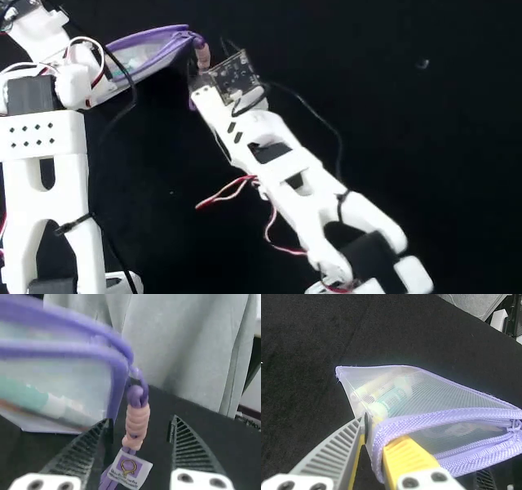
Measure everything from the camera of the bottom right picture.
I need to know which of the point at (276, 460) and the point at (344, 457) is farther from the camera. The point at (276, 460), by depth.
How far into the scene is the point at (339, 476), counting from the camera? Looks like 7.7 centimeters.
From this vantage point, how far off is the point at (295, 436)? Approximately 24.7 centimeters.
Estimate how far the point at (295, 436) lies from the point at (415, 360) in the physical scene. Best guess: 20.8 centimeters.
What is the distance between the camera and the point at (515, 461)? I'd say 31.8 centimeters.
